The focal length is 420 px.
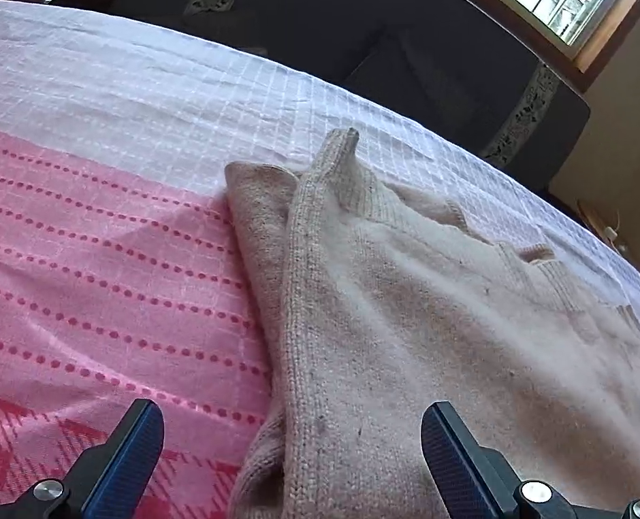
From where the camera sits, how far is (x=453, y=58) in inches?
42.73

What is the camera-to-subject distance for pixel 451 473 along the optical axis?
8.9 centimetres

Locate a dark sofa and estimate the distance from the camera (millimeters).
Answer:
(357, 4), 986 millimeters

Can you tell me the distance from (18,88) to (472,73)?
1209mm

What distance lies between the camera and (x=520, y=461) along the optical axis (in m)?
0.14

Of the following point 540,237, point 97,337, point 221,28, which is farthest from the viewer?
point 221,28

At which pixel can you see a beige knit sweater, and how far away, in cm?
[432, 324], 17.2 cm

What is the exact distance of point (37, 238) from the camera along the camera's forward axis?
141 millimetres

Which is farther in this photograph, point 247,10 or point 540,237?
point 247,10

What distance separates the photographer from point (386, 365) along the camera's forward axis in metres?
0.14

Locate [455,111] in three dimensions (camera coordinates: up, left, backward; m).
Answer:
(0.432, -0.393, -1.117)

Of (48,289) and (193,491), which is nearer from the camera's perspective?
(193,491)

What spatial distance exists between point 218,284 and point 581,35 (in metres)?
1.81

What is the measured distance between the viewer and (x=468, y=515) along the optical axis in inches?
3.00

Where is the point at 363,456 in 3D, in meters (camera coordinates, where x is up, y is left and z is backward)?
(-0.054, -0.013, -0.106)

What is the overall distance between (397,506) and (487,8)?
58.74 inches

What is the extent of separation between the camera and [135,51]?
0.949 ft

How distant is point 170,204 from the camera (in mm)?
189

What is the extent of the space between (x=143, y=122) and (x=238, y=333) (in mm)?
151
